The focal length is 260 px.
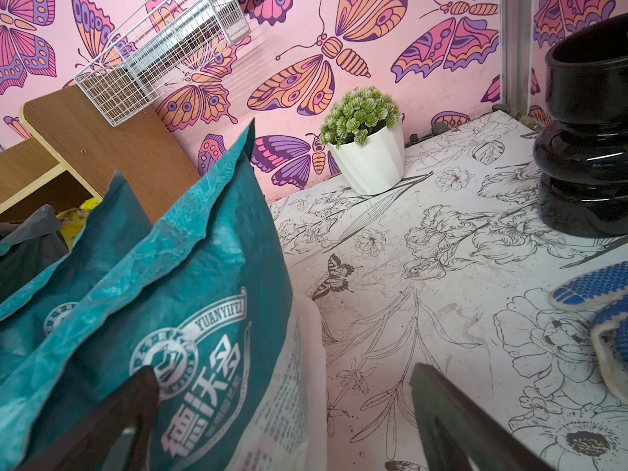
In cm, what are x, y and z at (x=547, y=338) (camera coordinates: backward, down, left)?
(-27.7, 9.1, -21.8)

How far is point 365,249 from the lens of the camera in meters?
0.448

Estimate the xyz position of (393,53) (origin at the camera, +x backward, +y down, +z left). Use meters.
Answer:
(-0.537, -0.335, -0.152)

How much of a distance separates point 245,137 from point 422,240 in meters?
0.340

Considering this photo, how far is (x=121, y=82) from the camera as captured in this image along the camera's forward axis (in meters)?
0.464

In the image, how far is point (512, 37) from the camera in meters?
0.515

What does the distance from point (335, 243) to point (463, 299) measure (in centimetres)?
21.4

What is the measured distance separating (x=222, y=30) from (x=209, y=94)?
0.121 metres

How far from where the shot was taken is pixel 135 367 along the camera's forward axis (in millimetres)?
93

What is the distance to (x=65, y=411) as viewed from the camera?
0.075m

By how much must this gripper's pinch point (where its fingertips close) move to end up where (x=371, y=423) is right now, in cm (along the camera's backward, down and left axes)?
(-18.4, 12.9, -6.7)

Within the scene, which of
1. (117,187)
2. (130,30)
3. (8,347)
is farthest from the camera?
(130,30)

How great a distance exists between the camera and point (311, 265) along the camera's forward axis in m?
0.474

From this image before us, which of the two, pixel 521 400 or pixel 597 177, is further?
pixel 597 177

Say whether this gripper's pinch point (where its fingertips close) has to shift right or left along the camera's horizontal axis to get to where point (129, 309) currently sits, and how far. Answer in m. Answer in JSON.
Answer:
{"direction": "left", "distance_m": 0.062}

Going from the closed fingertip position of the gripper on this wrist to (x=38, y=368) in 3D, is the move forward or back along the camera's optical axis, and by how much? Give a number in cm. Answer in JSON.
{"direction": "back", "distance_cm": 2.2}

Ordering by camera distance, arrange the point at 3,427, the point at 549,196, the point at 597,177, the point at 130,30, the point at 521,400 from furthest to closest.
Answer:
the point at 130,30 → the point at 549,196 → the point at 597,177 → the point at 521,400 → the point at 3,427

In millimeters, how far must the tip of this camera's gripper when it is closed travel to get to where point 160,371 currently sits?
49

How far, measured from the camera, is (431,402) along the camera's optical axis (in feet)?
0.288

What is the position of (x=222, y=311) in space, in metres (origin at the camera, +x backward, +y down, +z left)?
(-0.109, 0.030, 0.039)

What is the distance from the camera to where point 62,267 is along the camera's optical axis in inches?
5.94

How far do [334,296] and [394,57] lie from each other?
1.493ft

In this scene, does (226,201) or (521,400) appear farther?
(521,400)

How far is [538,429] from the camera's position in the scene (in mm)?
237

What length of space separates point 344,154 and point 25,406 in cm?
46.8
